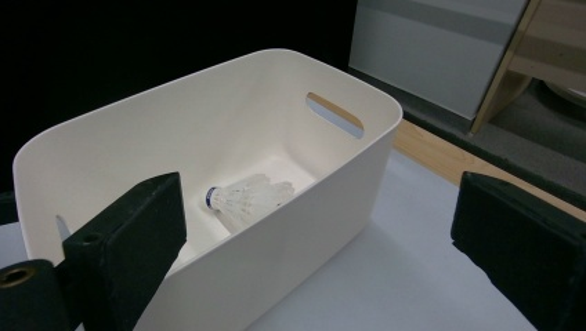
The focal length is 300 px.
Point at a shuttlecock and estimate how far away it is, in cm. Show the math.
Position in the image: (245, 200)
Edges: (215, 210), (292, 187)
Span in pixels = √((292 − 215)² + (210 − 187)²) = 80 px
True span ≈ 8.9 cm
Distance from the camera = focal length × true span / span in pixels = 300 × 8.9 / 80 = 33.4 cm
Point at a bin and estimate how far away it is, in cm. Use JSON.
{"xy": [270, 113], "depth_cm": 36.8}
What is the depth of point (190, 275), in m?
0.152
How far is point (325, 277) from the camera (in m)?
0.290
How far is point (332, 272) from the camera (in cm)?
29.4
